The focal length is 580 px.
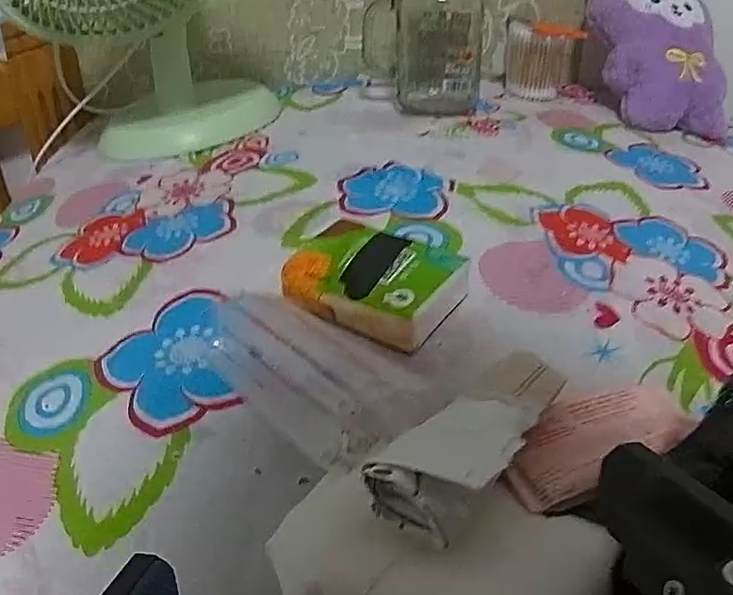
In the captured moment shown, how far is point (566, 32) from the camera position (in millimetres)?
485

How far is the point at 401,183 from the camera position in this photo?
380mm

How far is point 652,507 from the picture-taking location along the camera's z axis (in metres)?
0.078

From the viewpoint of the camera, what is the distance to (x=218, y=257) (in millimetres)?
317

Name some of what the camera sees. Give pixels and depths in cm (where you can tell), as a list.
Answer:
- small grey-white rolled packet (433,482): 14.6 cm
- green tissue pack (377,284): 24.5 cm
- pink folded cloth (594,444)

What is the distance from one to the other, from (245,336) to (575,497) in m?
0.142

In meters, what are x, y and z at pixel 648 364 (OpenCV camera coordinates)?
(0.124, 0.027, 0.233)

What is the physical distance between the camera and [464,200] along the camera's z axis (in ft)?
1.172

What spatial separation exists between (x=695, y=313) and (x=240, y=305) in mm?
223

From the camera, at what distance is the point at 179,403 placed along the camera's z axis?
0.226 m

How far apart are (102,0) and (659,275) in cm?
40.3

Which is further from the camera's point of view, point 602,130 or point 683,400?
point 602,130

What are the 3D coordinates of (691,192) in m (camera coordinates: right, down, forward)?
(0.237, -0.087, 0.380)

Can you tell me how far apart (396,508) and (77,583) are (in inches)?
4.48

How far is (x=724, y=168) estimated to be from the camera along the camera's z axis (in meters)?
0.427

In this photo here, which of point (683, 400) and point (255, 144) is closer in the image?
point (683, 400)

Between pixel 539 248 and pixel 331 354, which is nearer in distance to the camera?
pixel 331 354

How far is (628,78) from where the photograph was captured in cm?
48.7
